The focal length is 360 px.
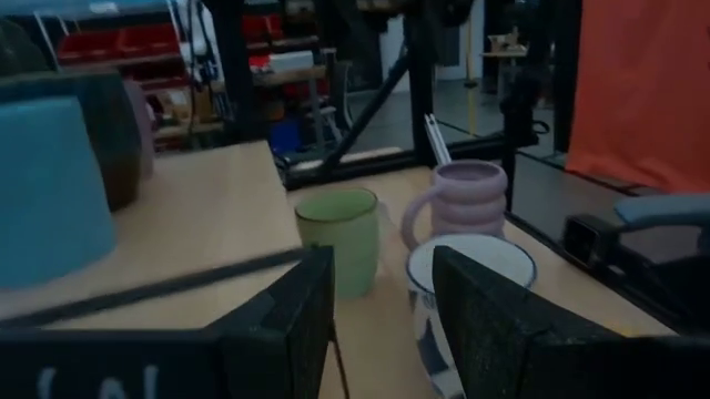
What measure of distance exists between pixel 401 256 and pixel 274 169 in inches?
7.88

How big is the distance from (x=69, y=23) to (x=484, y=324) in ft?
17.345

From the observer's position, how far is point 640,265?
1.169 ft

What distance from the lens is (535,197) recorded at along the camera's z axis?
230.4 cm

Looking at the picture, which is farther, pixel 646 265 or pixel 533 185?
pixel 533 185

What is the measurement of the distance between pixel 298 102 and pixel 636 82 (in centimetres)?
229.1

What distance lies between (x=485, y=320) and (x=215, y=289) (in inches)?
5.86

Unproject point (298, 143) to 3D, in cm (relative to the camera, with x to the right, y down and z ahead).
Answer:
(-46.7, -47.4, 286.4)

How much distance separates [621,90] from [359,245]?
104.02 inches

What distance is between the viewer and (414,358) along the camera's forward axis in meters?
0.314

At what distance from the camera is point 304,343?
0.067 meters

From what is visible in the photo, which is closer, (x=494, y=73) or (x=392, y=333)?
(x=392, y=333)

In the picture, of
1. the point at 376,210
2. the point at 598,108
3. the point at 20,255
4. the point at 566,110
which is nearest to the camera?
the point at 20,255

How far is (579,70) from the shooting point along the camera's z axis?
98.54 inches

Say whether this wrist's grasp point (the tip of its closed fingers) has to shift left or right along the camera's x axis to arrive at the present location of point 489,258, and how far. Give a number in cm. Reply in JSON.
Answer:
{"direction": "right", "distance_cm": 9.0}

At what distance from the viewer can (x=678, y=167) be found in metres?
2.062

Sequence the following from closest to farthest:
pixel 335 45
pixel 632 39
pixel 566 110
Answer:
1. pixel 335 45
2. pixel 632 39
3. pixel 566 110

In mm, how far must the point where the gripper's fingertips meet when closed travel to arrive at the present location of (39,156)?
209

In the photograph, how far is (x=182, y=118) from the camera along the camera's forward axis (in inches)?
103.45

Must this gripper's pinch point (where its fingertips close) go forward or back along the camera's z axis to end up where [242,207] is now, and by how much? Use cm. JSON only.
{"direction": "forward", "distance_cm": 17.3}

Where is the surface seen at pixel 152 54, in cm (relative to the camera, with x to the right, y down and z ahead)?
(-211.0, -152.6, 366.2)

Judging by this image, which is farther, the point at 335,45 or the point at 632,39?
the point at 632,39

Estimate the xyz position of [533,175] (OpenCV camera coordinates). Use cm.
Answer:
(130.1, -20.3, 265.2)

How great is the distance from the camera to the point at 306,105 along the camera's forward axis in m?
2.908

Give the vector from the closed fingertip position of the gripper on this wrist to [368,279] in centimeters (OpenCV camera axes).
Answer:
(0.2, 6.6, 28.6)

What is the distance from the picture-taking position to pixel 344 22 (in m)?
0.309

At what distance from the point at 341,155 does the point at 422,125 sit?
0.592ft
